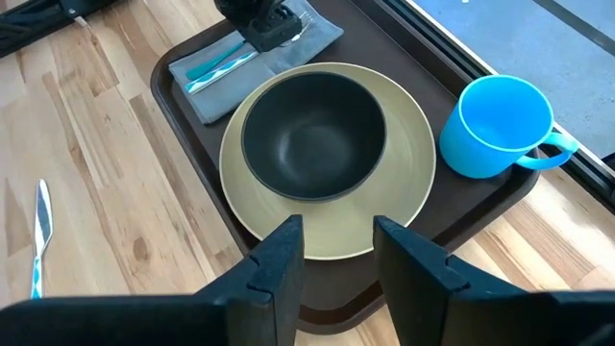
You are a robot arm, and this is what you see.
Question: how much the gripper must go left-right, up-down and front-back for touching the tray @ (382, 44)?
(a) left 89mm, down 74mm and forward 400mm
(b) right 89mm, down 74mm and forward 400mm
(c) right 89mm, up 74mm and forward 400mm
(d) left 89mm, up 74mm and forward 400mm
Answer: c

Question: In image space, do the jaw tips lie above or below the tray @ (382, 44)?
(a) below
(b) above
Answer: a

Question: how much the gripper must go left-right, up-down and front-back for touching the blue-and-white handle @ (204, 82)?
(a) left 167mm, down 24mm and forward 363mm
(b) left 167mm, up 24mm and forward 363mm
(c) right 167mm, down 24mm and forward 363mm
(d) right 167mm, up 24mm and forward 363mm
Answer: b

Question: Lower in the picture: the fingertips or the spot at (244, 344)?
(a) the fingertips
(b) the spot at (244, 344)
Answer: b

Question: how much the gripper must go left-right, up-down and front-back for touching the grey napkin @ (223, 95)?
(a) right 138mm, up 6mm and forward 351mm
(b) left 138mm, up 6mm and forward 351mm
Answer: b

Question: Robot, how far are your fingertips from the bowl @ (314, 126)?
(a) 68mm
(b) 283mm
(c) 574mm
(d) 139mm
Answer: b

